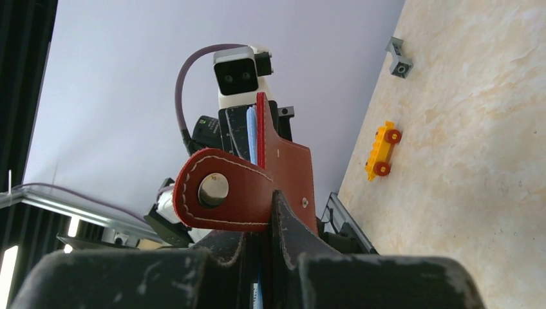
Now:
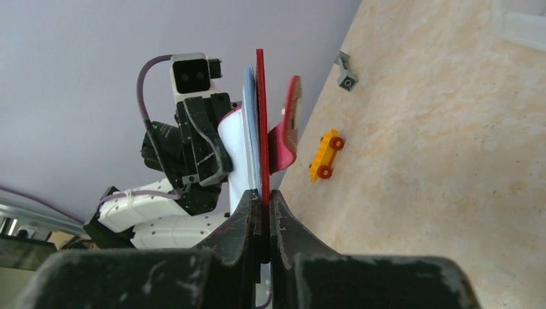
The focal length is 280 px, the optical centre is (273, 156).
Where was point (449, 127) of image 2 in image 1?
[523, 99]
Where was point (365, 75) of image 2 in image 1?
[420, 58]
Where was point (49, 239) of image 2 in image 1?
[138, 246]
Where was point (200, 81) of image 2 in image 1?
moved
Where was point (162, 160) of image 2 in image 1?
moved
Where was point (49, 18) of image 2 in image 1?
[124, 57]
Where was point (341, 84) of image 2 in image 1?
[394, 72]
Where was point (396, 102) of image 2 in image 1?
[456, 80]
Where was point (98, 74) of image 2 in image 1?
[164, 98]
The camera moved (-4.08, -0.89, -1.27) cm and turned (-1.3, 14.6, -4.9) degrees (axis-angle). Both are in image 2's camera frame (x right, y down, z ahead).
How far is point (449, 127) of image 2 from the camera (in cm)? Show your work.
In image 1: (523, 99)
Lens distortion: small
With the camera's turn undone = (523, 99) rotated by (1.3, -14.6, 4.9) degrees = (421, 118)
Disparity in x = 421 - 449 = -28 px
Pixels from centre = 421 - 273 = 148 px
Depth = (focal length * move right - pixels from centre * move ahead) / disparity = (280 * (-4.08) - 148 * (-1.27)) / (-28) = (-1142.4 - (-187.96)) / (-28) = -954.44 / (-28) = 34.1 cm
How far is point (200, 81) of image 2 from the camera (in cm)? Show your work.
In image 1: it moved, so can't triangulate
Depth by eye: about 33.9 cm
